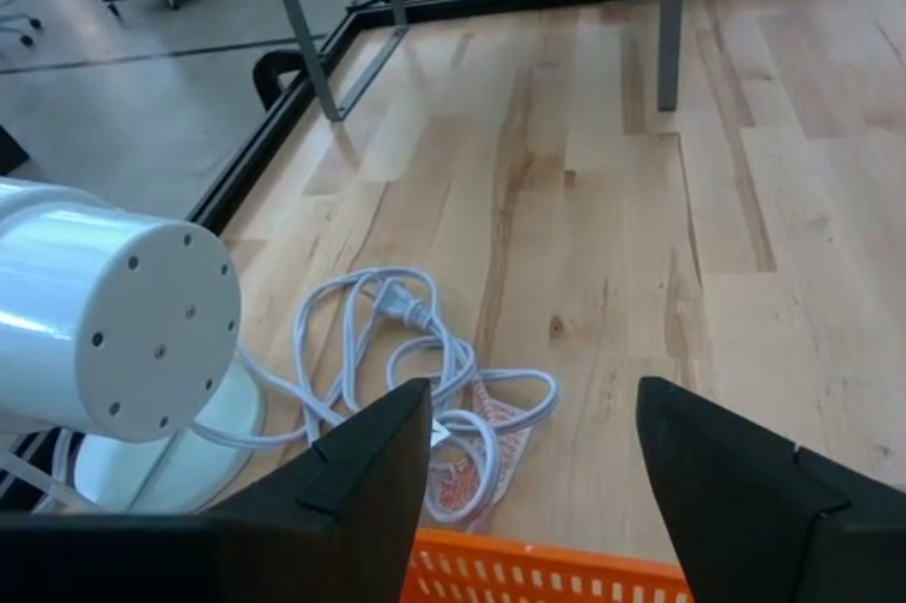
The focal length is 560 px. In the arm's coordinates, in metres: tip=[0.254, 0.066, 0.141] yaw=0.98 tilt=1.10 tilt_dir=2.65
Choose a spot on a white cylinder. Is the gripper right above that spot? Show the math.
White cylinder: at (89, 294)
Where the gripper would land: (573, 564)
Error right in the picture ≈ -0.151 m
Error up in the picture ≈ 0.067 m
Picture right, in the arm's axes = (cos(yaw), sin(yaw)) = (cos(0.98), sin(0.98)) = (0.557, 0.830)
Picture up, in the arm's axes = (-sin(yaw), cos(yaw)) = (-0.830, 0.557)
Move = error right · picture right + error up · picture up = -0.151 · (0.557, 0.830) + 0.067 · (-0.830, 0.557) = (-0.140, -0.088) m
Goal = tip + move = (0.254, 0.066) + (-0.140, -0.088) = (0.114, -0.022) m
Length of the move = √((-0.140)² + (-0.088)²) = 0.165 m
Lined up (within 0.02 m)? 0.165 ≥ 0.02, so no
